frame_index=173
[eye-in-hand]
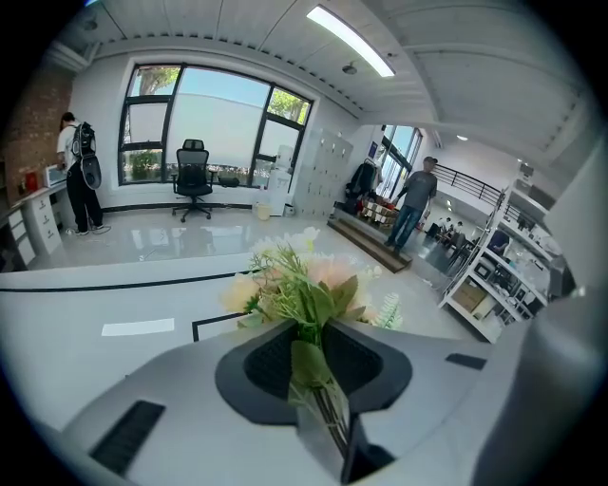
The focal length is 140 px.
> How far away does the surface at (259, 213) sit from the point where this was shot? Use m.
2.37
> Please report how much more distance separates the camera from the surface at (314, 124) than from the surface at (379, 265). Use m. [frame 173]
0.32
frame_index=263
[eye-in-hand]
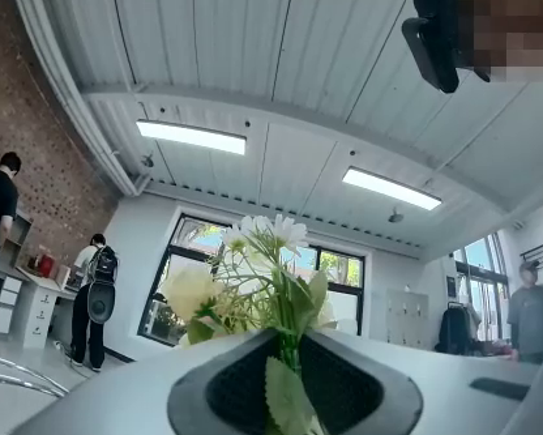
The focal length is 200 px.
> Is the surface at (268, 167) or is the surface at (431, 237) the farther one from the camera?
surface at (431, 237)
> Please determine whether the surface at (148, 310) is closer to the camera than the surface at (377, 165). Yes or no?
no
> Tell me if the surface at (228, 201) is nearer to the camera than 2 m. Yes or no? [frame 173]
no
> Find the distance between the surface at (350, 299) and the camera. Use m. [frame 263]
3.13
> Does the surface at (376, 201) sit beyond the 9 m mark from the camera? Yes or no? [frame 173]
no
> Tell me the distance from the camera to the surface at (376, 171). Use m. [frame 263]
2.14
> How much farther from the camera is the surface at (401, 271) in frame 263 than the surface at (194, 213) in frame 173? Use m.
1.23
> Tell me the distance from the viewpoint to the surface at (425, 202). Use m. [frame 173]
1.90
